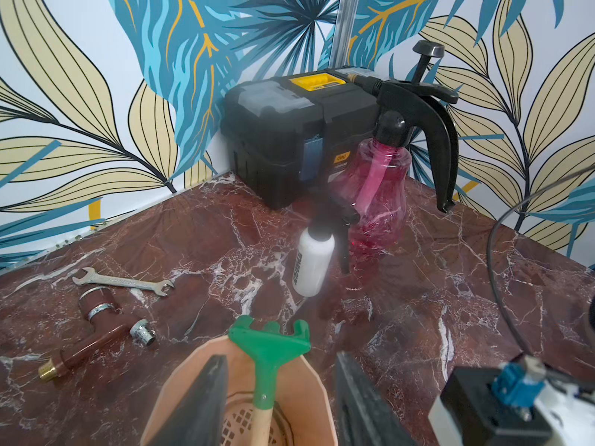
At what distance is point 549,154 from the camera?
54.4 centimetres

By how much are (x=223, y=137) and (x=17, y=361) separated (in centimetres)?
48.7

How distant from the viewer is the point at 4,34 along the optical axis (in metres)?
0.269

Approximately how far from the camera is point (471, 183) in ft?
2.161

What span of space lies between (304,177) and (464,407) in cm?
39.6

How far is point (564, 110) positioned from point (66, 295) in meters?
0.898

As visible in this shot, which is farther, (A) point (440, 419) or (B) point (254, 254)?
(B) point (254, 254)

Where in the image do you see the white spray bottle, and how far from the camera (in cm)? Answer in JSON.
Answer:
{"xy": [311, 262], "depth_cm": 34.5}

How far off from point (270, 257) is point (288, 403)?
0.223 m

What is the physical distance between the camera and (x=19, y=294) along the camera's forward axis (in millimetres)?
329

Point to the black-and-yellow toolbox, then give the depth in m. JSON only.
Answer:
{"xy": [271, 135], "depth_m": 0.417}

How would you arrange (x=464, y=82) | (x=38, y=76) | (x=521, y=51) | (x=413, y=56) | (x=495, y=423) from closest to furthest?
(x=495, y=423) → (x=38, y=76) → (x=521, y=51) → (x=464, y=82) → (x=413, y=56)

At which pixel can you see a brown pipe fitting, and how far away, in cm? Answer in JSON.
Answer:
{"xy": [93, 336], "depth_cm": 29.0}

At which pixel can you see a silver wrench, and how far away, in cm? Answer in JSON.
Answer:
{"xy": [122, 280], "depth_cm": 36.3}

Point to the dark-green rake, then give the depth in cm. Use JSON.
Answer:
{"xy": [269, 347], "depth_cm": 21.5}

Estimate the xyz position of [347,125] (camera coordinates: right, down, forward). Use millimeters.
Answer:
(97, -182, 506)

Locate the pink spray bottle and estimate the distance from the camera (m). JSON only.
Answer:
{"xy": [379, 185], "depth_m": 0.392}

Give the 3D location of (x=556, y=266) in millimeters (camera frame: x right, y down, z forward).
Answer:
(497, 78, 522)

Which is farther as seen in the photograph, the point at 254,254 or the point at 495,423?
the point at 254,254

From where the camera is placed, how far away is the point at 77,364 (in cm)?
28.7

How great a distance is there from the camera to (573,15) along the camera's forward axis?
448 millimetres

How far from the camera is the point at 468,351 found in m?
0.377

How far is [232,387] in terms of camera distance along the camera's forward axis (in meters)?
0.264
